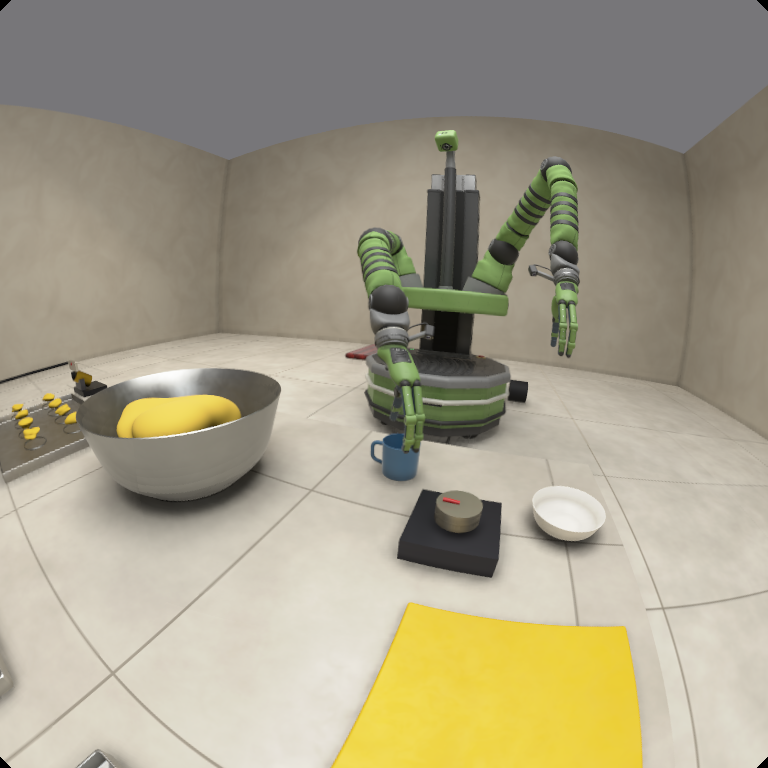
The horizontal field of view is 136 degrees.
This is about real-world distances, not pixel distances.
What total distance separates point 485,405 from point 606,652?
3.048ft

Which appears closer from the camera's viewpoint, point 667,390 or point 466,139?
point 667,390

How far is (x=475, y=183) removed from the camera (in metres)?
1.237

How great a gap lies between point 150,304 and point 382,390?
11.127ft

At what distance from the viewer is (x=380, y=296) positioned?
60.2 centimetres

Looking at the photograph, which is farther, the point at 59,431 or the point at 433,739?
the point at 59,431

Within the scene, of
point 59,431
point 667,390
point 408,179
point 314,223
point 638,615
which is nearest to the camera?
point 638,615

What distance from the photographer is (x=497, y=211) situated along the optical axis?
2690mm

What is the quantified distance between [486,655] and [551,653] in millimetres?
101

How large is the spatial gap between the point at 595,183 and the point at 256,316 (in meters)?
4.215

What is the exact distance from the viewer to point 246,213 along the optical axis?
11.793 feet

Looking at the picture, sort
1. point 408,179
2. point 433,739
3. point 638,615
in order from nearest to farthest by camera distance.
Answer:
point 433,739 < point 638,615 < point 408,179

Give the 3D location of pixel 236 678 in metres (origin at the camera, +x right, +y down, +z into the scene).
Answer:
(-0.195, 0.389, 0.267)

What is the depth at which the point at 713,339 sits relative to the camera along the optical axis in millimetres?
1792

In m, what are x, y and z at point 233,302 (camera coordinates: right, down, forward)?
(-2.049, -1.110, 3.972)

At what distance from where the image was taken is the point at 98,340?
241.6 centimetres

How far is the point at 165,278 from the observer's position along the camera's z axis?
3.128 m

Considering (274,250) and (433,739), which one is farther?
(274,250)

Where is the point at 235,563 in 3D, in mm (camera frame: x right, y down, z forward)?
(-270, 326, 481)

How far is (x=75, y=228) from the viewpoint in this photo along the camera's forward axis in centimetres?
184.6

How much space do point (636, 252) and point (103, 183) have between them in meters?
5.444

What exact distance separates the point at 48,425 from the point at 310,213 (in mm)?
3344

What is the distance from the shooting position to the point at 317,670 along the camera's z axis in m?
0.305
